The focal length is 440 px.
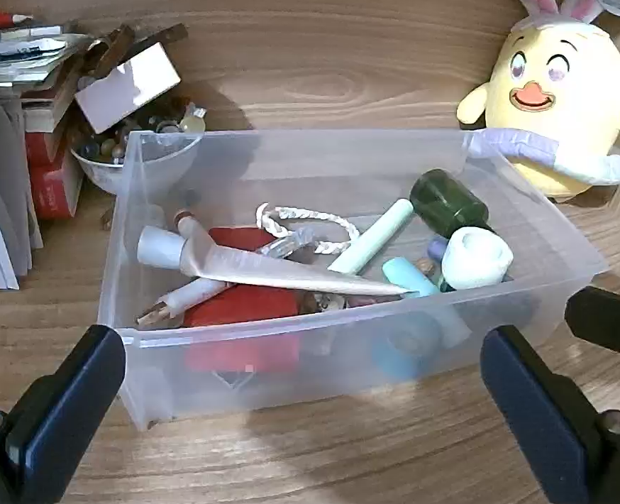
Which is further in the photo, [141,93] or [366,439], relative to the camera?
[141,93]

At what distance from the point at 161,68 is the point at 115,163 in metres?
0.074

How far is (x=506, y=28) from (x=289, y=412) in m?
0.437

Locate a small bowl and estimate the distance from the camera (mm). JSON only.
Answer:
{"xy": [103, 171], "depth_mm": 278}

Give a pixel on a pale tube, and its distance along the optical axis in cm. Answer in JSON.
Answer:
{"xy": [276, 270], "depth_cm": 22.4}

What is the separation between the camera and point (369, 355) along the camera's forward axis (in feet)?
0.651

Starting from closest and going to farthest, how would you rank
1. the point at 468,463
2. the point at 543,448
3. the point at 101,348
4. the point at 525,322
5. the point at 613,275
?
the point at 543,448
the point at 101,348
the point at 468,463
the point at 525,322
the point at 613,275

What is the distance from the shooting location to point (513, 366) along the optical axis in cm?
9.5

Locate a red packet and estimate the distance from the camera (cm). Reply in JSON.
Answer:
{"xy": [244, 305], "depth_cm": 21.4}

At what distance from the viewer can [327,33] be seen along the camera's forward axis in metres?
0.360

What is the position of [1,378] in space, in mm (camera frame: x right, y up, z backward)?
(-174, -77, -196)

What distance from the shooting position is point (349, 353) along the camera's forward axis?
0.190m

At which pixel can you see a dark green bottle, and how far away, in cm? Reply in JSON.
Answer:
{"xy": [447, 202], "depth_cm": 30.4}

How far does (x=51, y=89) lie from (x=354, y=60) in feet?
0.895

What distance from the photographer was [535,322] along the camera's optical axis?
23.1 centimetres

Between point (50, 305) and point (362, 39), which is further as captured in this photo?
point (362, 39)

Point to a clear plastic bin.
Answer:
(233,358)

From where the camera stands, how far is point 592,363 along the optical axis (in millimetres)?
249

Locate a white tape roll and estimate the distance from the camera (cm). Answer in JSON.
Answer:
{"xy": [478, 255], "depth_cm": 24.2}

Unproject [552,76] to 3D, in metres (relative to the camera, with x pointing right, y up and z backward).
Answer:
(0.217, 0.150, -0.321)

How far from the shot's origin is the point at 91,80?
265 millimetres

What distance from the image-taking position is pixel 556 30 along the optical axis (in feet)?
1.039

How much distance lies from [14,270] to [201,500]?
0.185m
